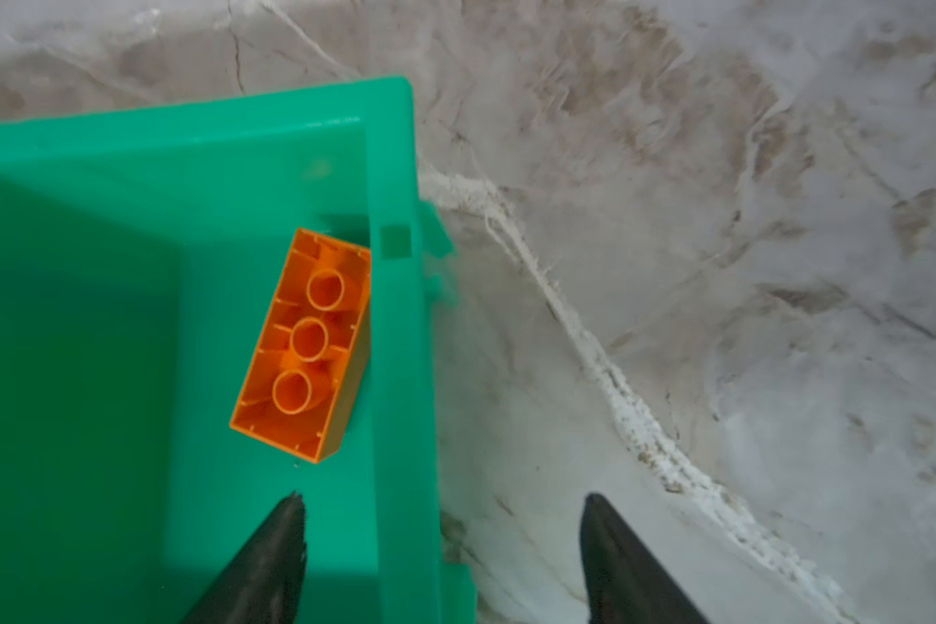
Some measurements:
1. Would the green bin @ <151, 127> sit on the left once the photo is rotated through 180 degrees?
no
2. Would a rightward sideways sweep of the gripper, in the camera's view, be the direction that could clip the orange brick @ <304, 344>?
no
